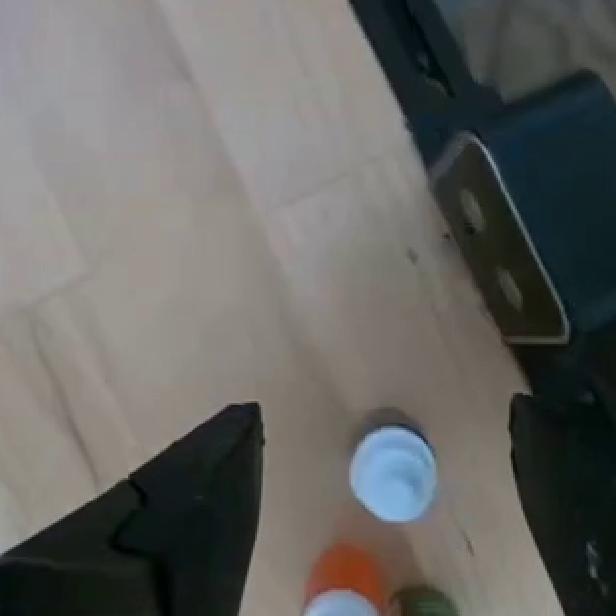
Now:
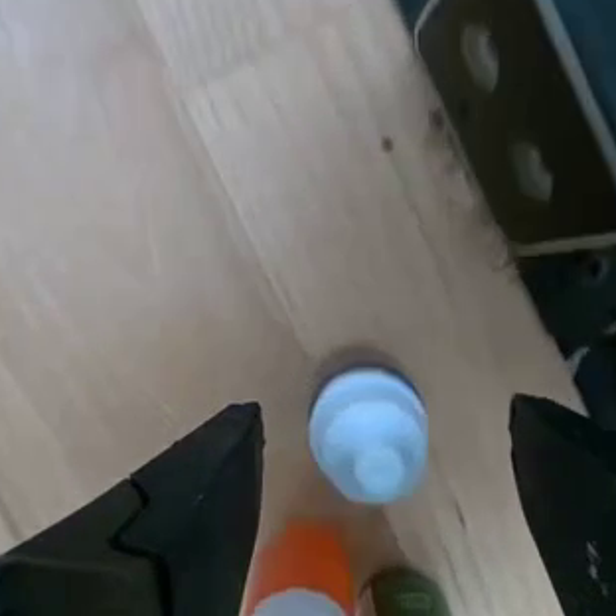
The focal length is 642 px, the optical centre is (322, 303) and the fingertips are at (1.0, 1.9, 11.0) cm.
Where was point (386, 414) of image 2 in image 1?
[406, 459]
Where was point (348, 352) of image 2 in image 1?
[379, 415]
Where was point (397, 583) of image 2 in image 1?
[419, 595]
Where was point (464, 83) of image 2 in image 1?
[463, 223]
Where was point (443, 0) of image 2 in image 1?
[447, 172]
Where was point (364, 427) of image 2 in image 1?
[390, 468]
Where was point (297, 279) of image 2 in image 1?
[342, 356]
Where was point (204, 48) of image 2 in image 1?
[278, 186]
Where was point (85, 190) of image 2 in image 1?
[188, 288]
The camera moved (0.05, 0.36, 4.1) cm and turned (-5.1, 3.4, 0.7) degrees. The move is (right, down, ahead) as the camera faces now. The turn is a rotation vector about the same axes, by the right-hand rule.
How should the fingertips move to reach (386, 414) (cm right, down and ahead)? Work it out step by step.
In image 1: (406, 459)
Lens distortion: small
With the camera's turn undone = (406, 459) rotated by (5.1, -3.4, -0.7) degrees = (368, 398)
Disparity in x = 368 - 386 = -18 px
Pixels from centre = 368 - 322 = 46 px
Depth = (focal length * move right - pixels from centre * move ahead) / disparity = (642 * 0.05 - 46 * 4.1) / (-18) = (32.1 - 188.6) / (-18) = -156.5 / (-18) = 8.7 cm
Right of the camera = (x - centre x) * depth / focal length = (386 - 322) * 8.7 / 642 = 0.9 cm
Down from the camera = (y - centre y) * depth / focal length = (414 - 303) * 8.7 / 642 = 1.5 cm
From the fingertips = (right, down, depth) - fingertips = (0.9, 1.5, 8.7) - (1.0, 1.9, 11.0) = (-0.1, -0.4, -2.3) cm
Between the fingers? maybe
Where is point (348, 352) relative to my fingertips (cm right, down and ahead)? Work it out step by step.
In image 1: (379, 415)
Lens distortion: small
With the camera's turn undone = (379, 415) rotated by (5.1, -3.4, -0.7) degrees = (341, 356)
Disparity in x = 341 - 348 = -7 px, too small to triangulate
Depth by eye ~ 12.4 cm
Right of the camera = (x - centre x) * depth / focal length = (348 - 322) * 12.4 / 642 = 0.5 cm
Down from the camera = (y - centre y) * depth / focal length = (352 - 303) * 12.4 / 642 = 0.9 cm
From the fingertips = (right, down, depth) - fingertips = (0.5, 0.9, 12.4) - (1.0, 1.9, 11.0) = (-0.5, -1.0, 1.4) cm
Between the fingers? no
